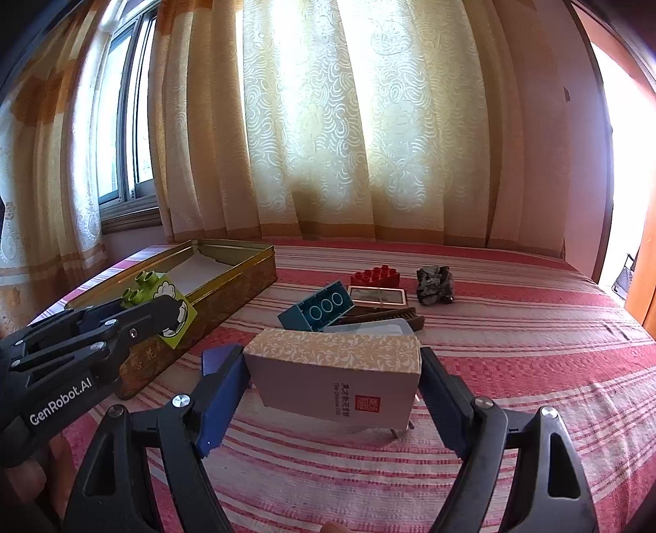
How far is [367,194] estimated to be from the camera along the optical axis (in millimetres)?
487

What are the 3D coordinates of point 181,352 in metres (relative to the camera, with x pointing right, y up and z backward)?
(-0.150, -0.070, -0.214)

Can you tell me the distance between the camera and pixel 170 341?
0.435 feet

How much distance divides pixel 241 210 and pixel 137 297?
46.8 centimetres

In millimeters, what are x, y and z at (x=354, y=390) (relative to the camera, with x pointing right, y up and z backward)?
(10, -45, -97)

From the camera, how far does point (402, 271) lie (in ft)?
1.28

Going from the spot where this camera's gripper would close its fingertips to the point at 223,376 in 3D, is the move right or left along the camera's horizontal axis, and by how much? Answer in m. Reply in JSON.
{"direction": "left", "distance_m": 0.043}

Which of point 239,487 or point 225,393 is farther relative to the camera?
point 239,487

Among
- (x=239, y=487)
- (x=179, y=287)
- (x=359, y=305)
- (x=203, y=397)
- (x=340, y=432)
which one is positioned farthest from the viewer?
(x=179, y=287)

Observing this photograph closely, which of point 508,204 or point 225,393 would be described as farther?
point 508,204

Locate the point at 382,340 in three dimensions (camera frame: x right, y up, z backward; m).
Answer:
(0.023, -0.026, -0.109)

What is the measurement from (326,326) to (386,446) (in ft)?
0.38

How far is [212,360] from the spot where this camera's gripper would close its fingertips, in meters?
0.12

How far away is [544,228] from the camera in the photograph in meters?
0.43

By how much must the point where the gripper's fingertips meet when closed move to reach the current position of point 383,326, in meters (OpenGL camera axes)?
(0.045, -0.003, -0.090)

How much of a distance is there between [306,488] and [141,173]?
112.0 cm

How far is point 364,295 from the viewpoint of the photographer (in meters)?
0.29

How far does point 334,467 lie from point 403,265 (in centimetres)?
34.6

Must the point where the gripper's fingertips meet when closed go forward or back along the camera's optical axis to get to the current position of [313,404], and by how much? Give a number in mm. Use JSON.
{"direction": "back", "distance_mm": 22}

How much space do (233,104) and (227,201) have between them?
0.759 ft

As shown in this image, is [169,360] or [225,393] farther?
[169,360]

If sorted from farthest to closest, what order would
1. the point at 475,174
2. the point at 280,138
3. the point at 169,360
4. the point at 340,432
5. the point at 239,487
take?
the point at 280,138, the point at 475,174, the point at 169,360, the point at 340,432, the point at 239,487

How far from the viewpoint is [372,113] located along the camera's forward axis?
0.42 meters

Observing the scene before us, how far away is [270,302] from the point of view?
31.1cm

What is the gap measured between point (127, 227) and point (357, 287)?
874 millimetres

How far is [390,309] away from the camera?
0.878 feet

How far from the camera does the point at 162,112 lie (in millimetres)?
456
